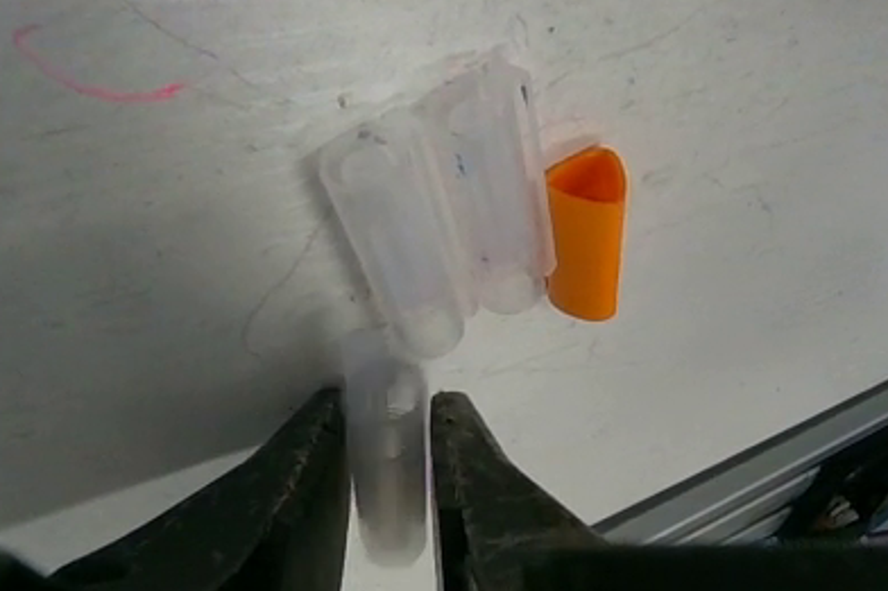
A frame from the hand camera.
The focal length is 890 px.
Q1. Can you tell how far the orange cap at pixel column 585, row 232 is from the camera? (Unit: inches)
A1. It's about 5.4 inches away.

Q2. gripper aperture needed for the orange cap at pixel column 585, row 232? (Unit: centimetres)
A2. Looks like 1.1 centimetres.

